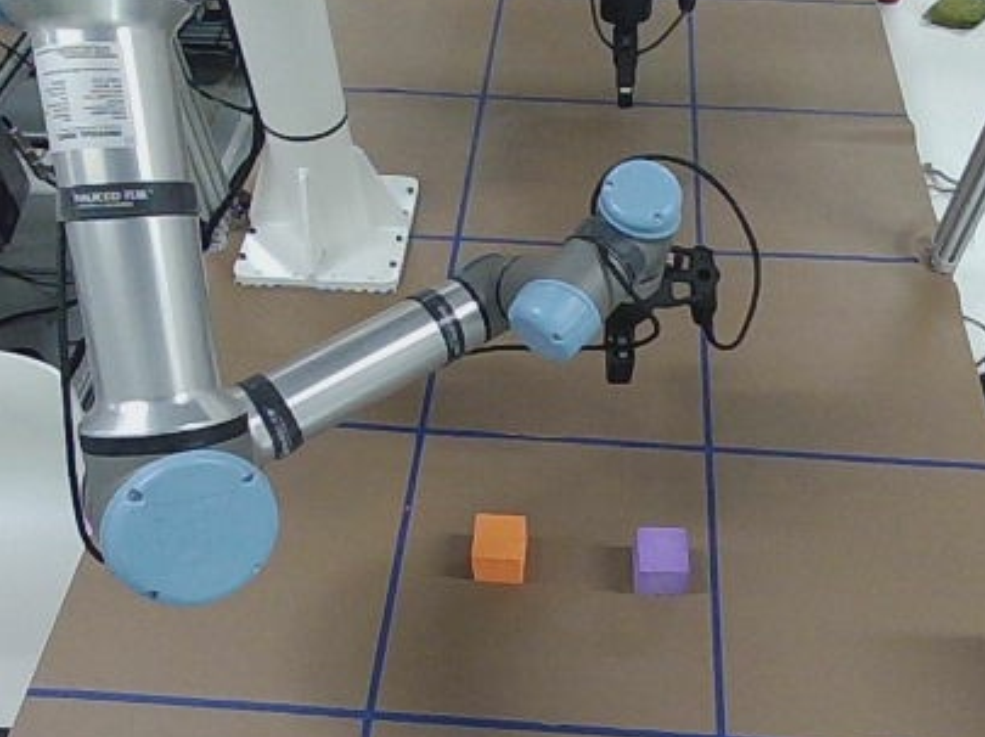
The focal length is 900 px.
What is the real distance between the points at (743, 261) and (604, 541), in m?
0.577
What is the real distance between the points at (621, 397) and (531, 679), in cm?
43.9
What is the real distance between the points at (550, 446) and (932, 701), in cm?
56.6
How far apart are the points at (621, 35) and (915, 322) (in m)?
0.609
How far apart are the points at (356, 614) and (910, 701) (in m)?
0.658
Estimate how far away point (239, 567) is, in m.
0.646
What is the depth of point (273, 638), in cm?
107.2
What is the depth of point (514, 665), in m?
1.053
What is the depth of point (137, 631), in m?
1.075
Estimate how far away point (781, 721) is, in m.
1.015
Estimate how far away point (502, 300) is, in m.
0.876
